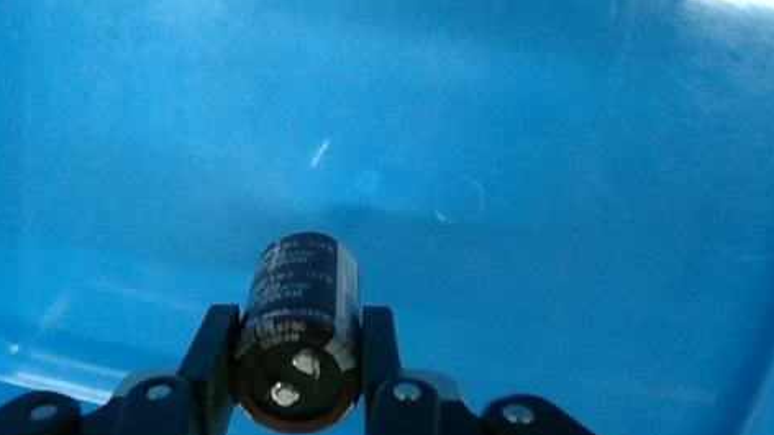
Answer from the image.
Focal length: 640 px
Query: On the screen, to get to the small black capacitor, which vertical direction does the blue tray at pixel (382, 18) need to take?
Result: Down
Query: Looking at this image, is the small black capacitor too wide for a gripper whose fingers open to 1 cm?
Result: Yes
